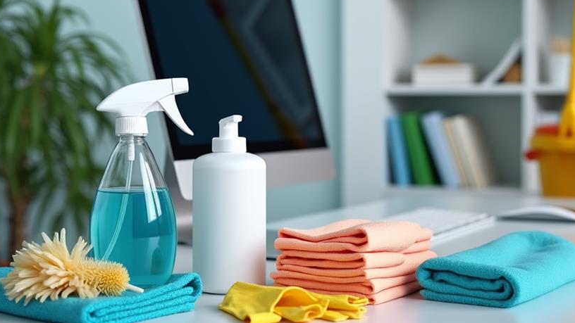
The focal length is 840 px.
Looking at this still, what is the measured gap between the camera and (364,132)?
338 centimetres

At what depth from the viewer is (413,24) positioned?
3559 mm

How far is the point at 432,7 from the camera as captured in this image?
11.5 ft

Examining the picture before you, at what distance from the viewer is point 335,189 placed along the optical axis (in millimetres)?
3549

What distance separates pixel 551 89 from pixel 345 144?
833 millimetres

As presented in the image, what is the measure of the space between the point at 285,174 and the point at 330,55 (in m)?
2.08

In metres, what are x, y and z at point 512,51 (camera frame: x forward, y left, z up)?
(3.15, -0.84, 0.41)

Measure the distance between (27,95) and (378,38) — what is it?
1.42m

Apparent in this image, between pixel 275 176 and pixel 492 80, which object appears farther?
pixel 492 80

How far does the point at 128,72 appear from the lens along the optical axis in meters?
2.94

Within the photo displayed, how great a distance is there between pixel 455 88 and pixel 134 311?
2614 millimetres

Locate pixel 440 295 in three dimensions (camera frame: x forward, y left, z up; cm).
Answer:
(87, -16, -14)

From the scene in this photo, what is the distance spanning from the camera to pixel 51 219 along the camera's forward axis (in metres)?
3.01

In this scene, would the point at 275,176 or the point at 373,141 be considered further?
the point at 373,141

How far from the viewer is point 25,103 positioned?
2.54 metres

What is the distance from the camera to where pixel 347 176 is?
3434 millimetres

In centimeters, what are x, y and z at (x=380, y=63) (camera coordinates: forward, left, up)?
(334, -37, 39)

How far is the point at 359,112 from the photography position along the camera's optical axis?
133 inches

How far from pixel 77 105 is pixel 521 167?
5.68 ft

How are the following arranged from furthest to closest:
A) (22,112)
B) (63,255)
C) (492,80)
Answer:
(492,80) > (22,112) > (63,255)

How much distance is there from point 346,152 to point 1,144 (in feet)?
4.65

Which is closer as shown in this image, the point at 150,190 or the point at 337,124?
the point at 150,190

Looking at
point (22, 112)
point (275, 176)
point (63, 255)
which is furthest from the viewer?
point (22, 112)
